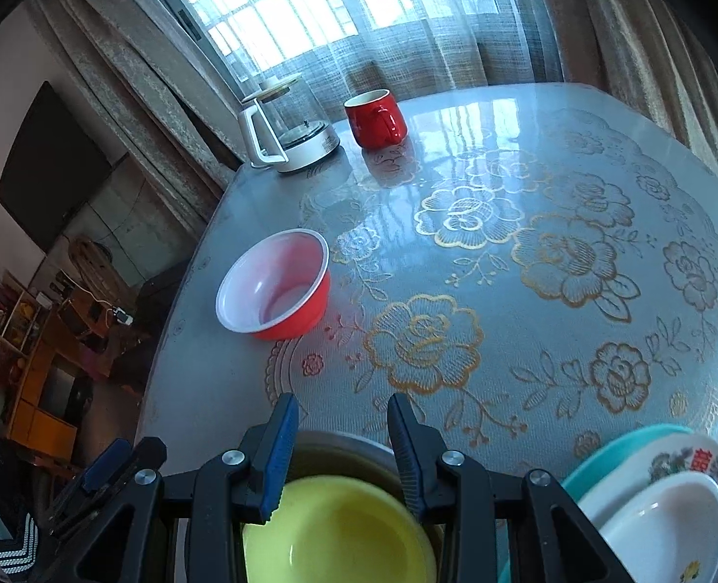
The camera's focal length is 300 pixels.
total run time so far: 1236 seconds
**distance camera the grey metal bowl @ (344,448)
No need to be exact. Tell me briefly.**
Approximately 0.14 m.

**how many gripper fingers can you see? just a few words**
two gripper fingers

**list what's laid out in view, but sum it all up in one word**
tableware

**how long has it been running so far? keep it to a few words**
1236 seconds

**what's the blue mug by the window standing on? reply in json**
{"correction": "the mug is red, not blue", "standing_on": "table"}

